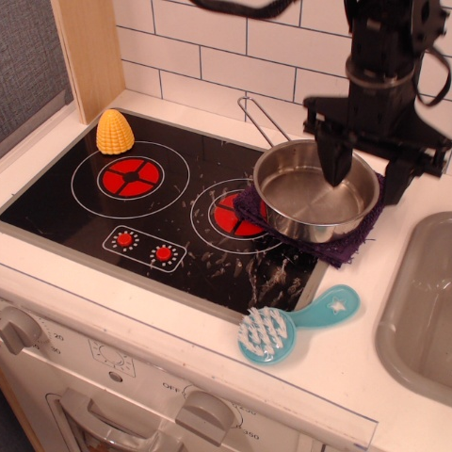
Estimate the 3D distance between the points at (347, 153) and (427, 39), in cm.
11.7
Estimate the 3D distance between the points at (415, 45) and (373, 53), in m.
0.024
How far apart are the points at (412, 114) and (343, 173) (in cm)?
7.6
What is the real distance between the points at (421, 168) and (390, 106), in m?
0.053
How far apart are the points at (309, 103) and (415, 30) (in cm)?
10.3
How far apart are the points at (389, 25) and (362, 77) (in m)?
0.036
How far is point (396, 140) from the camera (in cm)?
36.6
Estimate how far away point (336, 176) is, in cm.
42.5
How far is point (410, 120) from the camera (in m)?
0.374
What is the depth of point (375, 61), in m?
0.330
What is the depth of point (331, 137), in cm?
39.6
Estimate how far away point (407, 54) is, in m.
0.326
